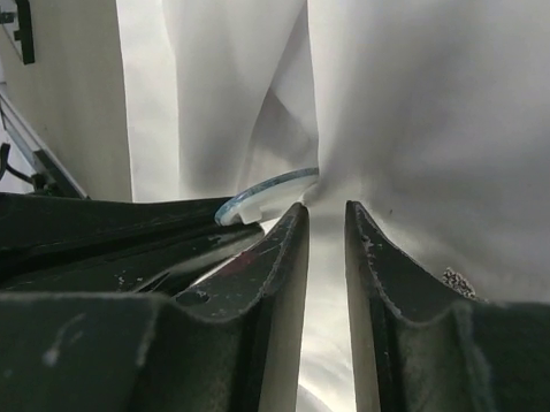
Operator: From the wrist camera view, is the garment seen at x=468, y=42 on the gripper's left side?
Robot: nope
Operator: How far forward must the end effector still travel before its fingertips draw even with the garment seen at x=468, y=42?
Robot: 8 mm
